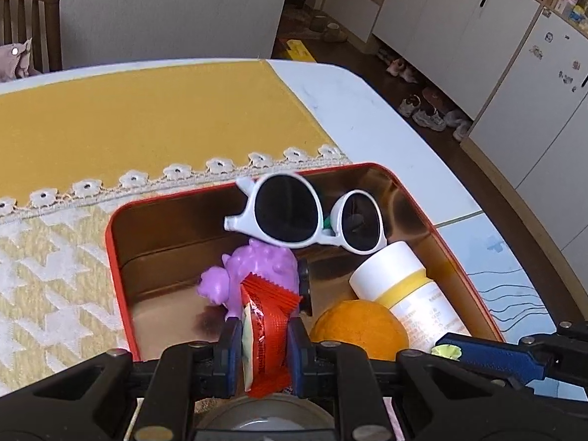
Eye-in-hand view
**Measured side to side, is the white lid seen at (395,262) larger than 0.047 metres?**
no

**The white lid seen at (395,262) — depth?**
0.207 metres

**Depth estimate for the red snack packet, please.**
0.145 metres

